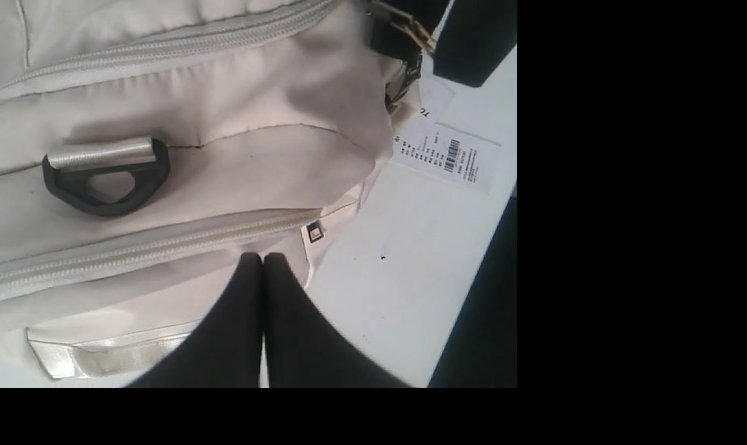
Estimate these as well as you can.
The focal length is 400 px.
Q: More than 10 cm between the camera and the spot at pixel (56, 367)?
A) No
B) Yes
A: B)
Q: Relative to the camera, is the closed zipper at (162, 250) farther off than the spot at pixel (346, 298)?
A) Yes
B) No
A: B)
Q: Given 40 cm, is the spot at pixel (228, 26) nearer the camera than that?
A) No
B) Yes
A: B)
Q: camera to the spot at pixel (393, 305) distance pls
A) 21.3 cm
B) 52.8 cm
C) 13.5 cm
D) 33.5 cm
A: D)
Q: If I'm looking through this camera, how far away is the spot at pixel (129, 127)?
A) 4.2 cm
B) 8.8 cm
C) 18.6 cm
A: C)
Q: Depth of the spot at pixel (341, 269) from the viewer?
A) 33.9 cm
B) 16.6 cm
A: A)
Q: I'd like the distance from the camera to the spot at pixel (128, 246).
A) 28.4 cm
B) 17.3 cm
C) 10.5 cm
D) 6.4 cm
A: B)
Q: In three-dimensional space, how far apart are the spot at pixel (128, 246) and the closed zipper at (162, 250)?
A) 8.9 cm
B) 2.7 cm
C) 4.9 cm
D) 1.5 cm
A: D)
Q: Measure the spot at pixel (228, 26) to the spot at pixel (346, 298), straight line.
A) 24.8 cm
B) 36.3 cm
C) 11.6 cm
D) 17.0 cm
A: A)
